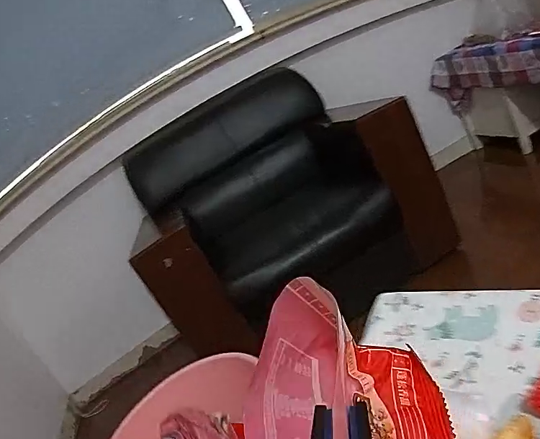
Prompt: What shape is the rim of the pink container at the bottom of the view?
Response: Rounded, like a circle or oval

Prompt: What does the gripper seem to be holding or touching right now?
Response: A red and pink plastic packet

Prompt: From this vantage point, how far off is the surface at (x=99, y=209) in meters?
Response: 1.79

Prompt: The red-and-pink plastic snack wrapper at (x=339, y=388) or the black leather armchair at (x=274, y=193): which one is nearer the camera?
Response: red-and-pink plastic snack wrapper

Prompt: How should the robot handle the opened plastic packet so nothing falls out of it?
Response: Grip it lightly by an edge and keep the open end facing up in case anything is still inside.

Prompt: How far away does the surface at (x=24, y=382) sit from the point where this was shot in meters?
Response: 1.60

